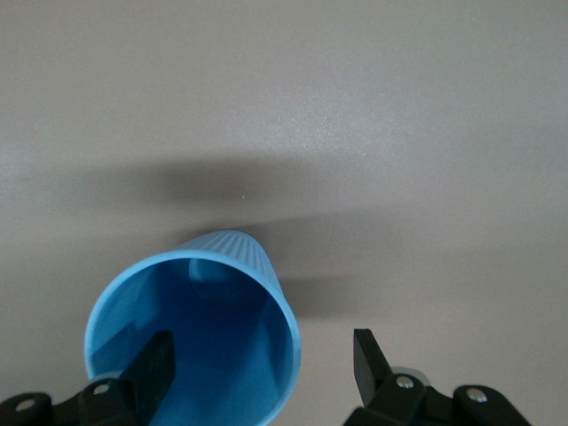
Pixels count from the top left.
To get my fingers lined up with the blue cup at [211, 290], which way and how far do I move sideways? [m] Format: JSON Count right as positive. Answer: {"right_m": -0.04}
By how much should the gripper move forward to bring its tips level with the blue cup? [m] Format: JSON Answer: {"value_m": 0.07}
